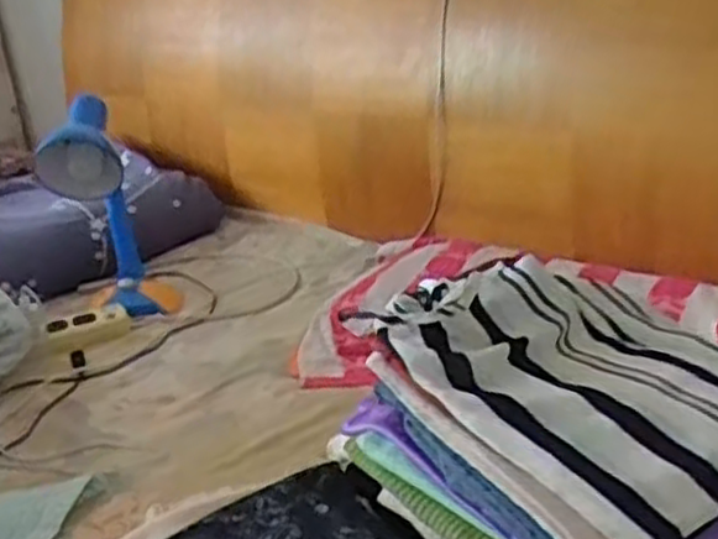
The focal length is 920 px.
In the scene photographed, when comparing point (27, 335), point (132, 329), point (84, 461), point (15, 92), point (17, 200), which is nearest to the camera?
point (84, 461)

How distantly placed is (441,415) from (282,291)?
0.81 metres

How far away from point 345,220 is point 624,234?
1.995ft

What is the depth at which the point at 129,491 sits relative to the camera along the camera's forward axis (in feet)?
3.32

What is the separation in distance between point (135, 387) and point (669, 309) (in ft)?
2.29

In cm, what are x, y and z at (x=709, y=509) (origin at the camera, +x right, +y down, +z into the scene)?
(26.7, 18.3, 69.8)

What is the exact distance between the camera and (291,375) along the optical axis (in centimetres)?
123.5

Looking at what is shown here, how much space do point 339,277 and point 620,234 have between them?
1.506ft

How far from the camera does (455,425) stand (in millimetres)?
758

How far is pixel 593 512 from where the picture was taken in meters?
0.68

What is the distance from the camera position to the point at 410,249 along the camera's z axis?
143.5 cm

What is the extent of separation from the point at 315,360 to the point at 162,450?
0.843 ft

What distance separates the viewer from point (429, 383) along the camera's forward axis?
0.78 meters

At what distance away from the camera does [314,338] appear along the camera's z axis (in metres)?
1.28

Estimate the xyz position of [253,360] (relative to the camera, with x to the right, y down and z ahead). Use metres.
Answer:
(-0.142, 0.123, 1.242)

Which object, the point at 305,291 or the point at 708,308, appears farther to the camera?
the point at 305,291

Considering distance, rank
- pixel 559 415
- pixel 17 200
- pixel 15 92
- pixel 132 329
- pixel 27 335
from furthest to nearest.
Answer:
pixel 15 92 > pixel 17 200 > pixel 132 329 > pixel 27 335 > pixel 559 415

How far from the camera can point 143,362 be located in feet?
4.22

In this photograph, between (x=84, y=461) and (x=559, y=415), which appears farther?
(x=84, y=461)

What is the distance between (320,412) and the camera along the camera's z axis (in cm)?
108.8

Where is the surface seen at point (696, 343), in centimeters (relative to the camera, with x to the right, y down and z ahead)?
(30.4, 6.6, 82.7)

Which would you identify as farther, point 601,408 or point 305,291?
point 305,291

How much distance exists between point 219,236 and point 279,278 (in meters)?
0.25
